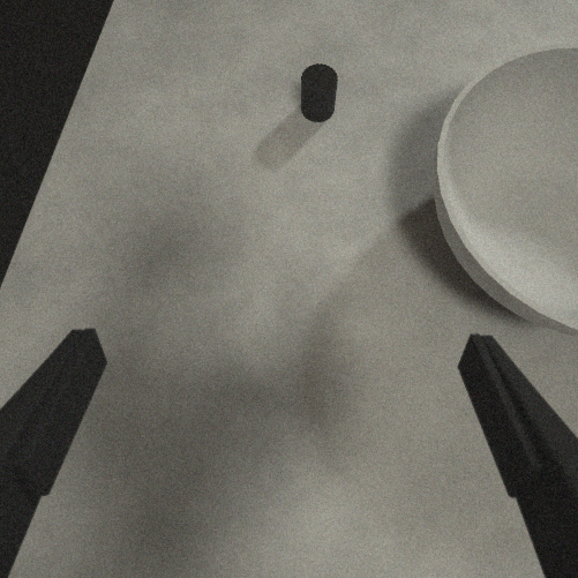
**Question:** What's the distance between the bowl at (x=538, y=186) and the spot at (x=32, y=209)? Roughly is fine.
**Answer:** approx. 31 cm

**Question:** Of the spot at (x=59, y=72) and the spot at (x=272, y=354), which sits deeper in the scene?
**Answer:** the spot at (x=59, y=72)

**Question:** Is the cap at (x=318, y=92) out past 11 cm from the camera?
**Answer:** yes

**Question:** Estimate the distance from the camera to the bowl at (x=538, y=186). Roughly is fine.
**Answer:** approx. 26 cm

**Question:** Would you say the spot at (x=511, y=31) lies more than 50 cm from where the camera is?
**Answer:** no

